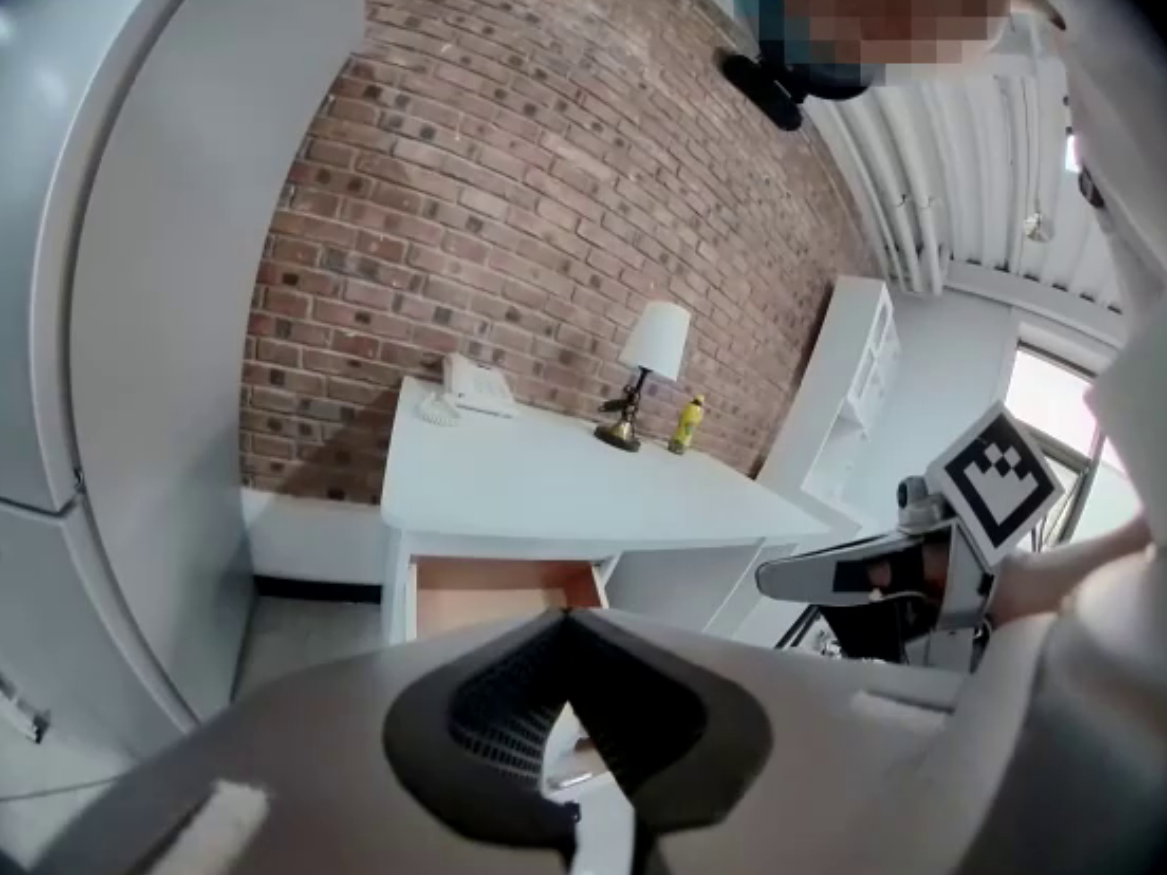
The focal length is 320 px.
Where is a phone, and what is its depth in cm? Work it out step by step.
Location: (474, 387)
Opposite edges: (445, 374), (515, 404)
Size in the image = √((515 - 445)² + (404 - 374)²) = 76 px
Physical size ≈ 16.8 cm
Distance from the camera = focal length · physical size / size in the image = 320 · 16.8 / 76 = 70.7 cm
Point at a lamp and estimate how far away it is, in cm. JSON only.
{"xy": [656, 343], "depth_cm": 72.3}
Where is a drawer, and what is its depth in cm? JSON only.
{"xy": [451, 594], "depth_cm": 45.6}
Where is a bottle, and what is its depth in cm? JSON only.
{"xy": [690, 417], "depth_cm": 101.4}
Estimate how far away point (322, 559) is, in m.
0.78
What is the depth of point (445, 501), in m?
0.30
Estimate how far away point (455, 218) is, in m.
0.63
